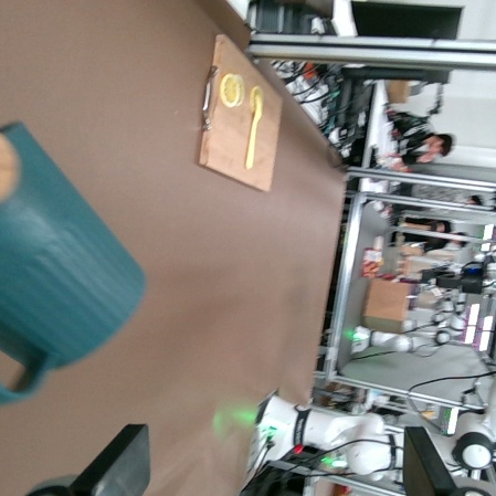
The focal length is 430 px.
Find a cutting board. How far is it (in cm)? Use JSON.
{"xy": [225, 143], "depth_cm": 83.4}
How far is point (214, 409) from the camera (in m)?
1.031
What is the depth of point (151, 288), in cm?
70.7
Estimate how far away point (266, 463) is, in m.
1.457
